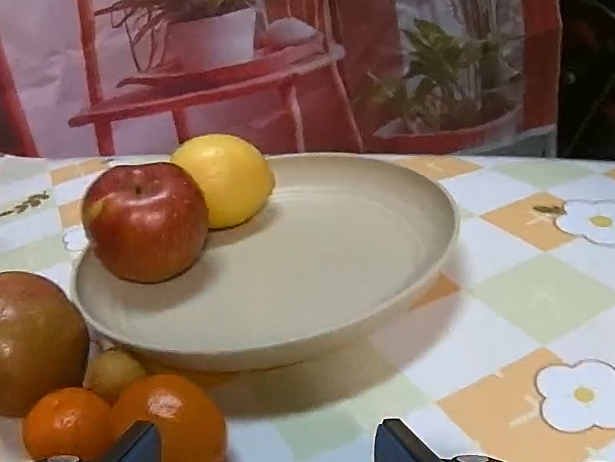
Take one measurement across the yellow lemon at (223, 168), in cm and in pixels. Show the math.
Actual span ~ 5.7 cm
Edge pixels: (204, 135), (252, 218)
Span in pixels = sqrt((252 - 204)**2 + (218 - 135)**2) = 96 px
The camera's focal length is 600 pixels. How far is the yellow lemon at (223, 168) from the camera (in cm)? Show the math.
Distance from the camera = focal length * actual span / span in pixels = 600 * 5.7 / 96 = 35.6 cm
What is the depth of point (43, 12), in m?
0.77
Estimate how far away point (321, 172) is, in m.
0.37
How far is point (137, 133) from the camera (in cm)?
91.8
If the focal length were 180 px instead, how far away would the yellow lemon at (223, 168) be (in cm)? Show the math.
Distance from the camera = focal length * actual span / span in pixels = 180 * 5.7 / 96 = 10.7 cm
